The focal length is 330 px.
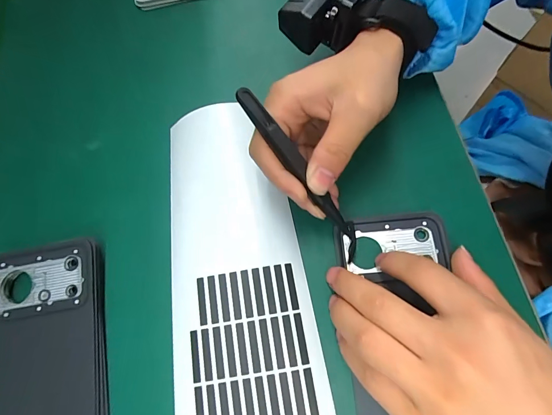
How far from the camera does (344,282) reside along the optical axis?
0.653 ft

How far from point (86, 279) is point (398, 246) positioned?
0.210 meters

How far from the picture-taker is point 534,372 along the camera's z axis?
139mm

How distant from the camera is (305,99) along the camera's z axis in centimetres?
19.0

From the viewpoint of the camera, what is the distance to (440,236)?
0.721ft

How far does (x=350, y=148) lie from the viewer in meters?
0.187

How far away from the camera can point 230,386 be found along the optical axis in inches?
7.67

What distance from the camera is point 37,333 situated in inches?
8.16

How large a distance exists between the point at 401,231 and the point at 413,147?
2.71 inches

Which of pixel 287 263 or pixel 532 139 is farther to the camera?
pixel 532 139

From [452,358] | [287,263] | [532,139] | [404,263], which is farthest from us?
[532,139]

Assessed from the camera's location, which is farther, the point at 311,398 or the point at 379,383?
the point at 311,398

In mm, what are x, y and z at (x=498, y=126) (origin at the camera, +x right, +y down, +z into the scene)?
(326, -119, 479)

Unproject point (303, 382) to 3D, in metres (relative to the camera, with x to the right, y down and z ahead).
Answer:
(0.016, 0.104, 0.194)

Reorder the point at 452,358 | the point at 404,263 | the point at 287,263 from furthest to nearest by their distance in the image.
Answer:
the point at 287,263, the point at 404,263, the point at 452,358

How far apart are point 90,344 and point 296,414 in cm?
13.3

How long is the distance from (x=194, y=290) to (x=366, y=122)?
148 millimetres

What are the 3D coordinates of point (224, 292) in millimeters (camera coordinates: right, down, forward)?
(-33, 55, 211)

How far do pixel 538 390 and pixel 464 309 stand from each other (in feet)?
0.128

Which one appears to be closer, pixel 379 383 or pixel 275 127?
pixel 379 383

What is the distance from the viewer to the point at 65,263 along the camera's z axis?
217 millimetres

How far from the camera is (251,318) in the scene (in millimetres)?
205

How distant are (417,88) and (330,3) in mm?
90
